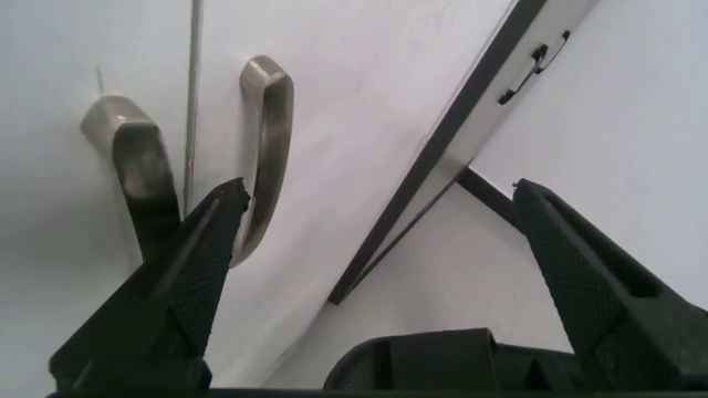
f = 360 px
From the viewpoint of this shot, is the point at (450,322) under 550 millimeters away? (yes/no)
no
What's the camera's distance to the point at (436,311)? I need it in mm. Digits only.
933
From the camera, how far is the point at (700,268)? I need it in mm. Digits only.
954
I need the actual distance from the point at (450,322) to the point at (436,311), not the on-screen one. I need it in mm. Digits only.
44
